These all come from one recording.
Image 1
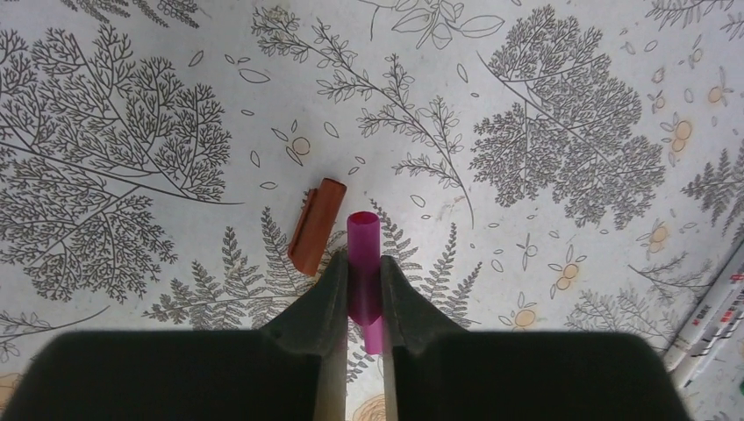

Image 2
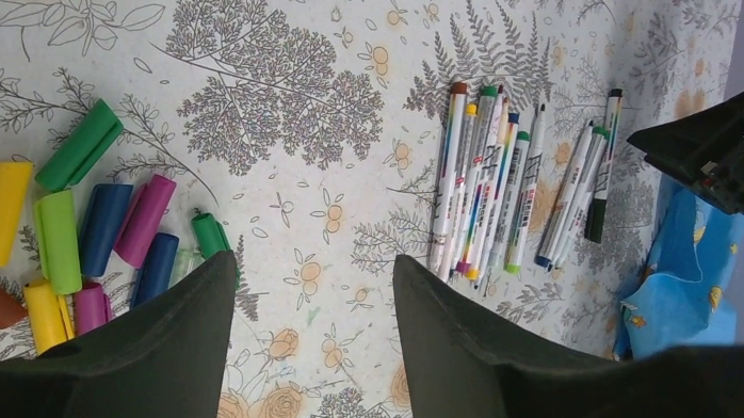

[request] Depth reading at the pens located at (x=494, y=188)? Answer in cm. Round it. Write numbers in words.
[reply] thirty-three centimetres
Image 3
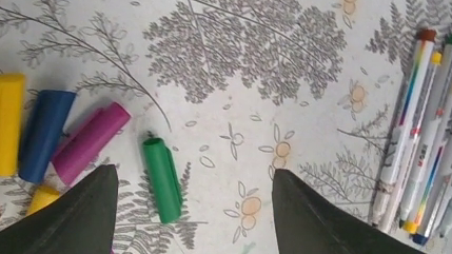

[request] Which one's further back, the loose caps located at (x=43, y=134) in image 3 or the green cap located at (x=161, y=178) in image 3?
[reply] the green cap
